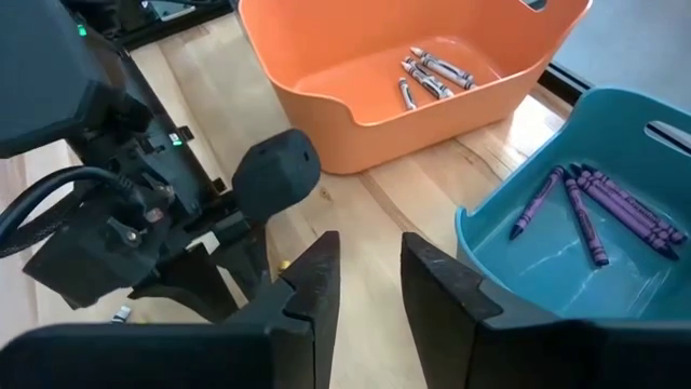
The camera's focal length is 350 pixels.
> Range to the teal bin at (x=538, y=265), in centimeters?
27.6
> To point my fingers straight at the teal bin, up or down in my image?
down
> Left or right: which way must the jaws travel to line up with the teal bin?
right
